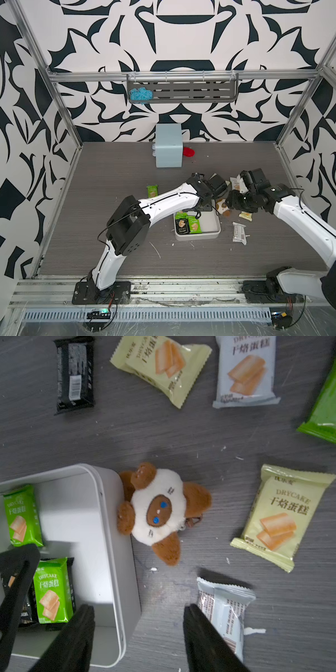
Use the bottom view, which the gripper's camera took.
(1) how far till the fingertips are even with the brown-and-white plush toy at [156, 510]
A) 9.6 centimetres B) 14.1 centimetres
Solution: A)
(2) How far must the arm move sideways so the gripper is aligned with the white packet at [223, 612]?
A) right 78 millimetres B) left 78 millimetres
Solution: A)
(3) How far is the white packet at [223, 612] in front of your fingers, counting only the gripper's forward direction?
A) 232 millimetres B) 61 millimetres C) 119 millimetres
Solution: B)
